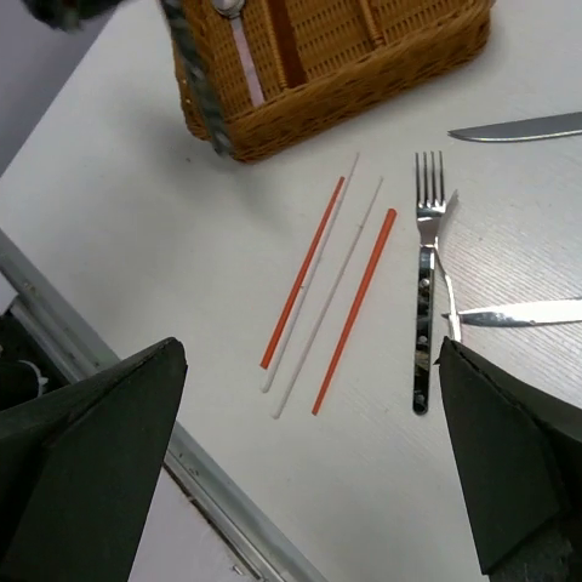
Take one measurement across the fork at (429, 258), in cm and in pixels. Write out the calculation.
Real span ≈ 21.4 cm
Endpoints: (428, 400), (430, 152)
Span in the image = √((430 - 428)² + (400 - 152)²) = 248 px
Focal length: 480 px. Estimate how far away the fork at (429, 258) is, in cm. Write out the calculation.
Distance from the camera = focal length · real span / span in the image = 480 · 21.4 / 248 = 41.4 cm
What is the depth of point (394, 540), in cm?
36.0
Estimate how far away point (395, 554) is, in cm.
35.8
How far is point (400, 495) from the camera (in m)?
0.366
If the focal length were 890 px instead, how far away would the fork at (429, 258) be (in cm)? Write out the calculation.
Distance from the camera = focal length · real span / span in the image = 890 · 21.4 / 248 = 76.8 cm
